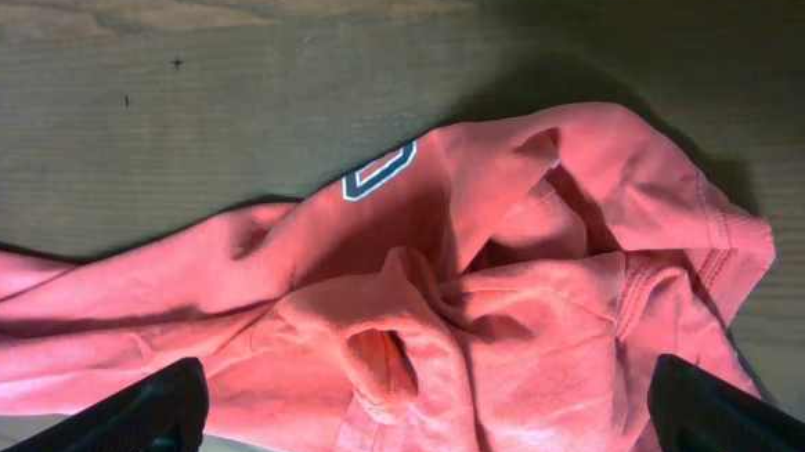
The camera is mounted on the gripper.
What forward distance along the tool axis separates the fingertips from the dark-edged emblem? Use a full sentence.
The approach-axis offset between the TCP and the dark-edged emblem is 5.6 inches.
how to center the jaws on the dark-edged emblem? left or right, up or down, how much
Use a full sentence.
The end effector points straight at the dark-edged emblem after shifting 1.0 inches to the left and 0.1 inches up.
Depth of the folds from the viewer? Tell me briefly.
Measured from the camera, the folds are 7.3 inches away.
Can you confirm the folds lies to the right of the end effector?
yes
